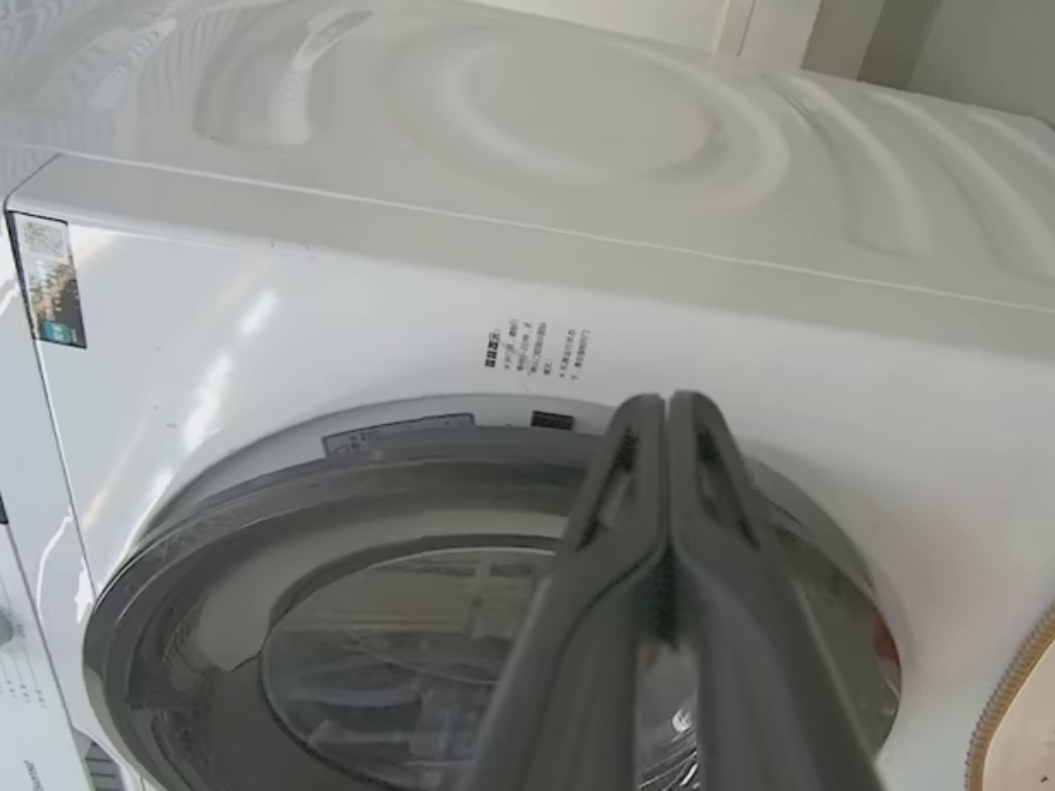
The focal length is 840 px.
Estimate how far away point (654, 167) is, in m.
0.49
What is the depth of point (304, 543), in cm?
43.7
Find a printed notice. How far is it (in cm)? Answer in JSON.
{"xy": [539, 349], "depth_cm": 42.0}
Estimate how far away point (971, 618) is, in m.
0.54
